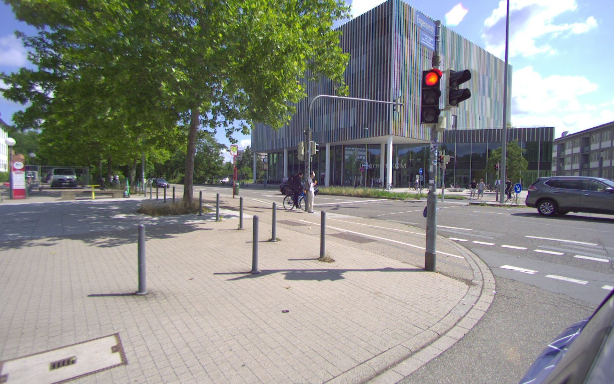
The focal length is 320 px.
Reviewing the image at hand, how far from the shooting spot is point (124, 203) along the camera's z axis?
14885mm

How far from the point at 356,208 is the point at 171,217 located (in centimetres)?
956

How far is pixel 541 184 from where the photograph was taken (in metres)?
13.9

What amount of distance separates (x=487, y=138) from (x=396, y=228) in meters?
53.5

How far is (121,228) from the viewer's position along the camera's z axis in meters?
8.59

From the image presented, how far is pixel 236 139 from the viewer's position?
18.0 meters

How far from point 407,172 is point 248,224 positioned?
53887 millimetres

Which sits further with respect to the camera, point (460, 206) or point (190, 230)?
point (460, 206)

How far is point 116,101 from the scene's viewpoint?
773 cm

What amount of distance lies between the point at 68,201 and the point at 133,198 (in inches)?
112

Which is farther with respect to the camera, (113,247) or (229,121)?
(229,121)

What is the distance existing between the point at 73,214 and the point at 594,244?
49.5ft

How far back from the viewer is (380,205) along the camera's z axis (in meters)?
18.8

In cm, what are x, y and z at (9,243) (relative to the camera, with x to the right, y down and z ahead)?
(-608, 109, 659)

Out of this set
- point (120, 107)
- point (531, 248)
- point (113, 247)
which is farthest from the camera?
point (120, 107)

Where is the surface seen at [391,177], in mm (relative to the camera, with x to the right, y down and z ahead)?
(13562, -1544, 48632)

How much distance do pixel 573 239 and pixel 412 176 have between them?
171 ft

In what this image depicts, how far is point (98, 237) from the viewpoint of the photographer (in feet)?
23.4

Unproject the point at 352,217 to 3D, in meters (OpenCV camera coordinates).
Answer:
(2.08, 1.16, 13.36)

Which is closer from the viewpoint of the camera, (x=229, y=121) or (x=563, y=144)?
(x=229, y=121)

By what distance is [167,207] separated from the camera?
11.9 meters

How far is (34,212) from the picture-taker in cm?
1141

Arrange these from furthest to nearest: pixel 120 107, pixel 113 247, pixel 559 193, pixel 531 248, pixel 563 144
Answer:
pixel 563 144
pixel 559 193
pixel 120 107
pixel 531 248
pixel 113 247
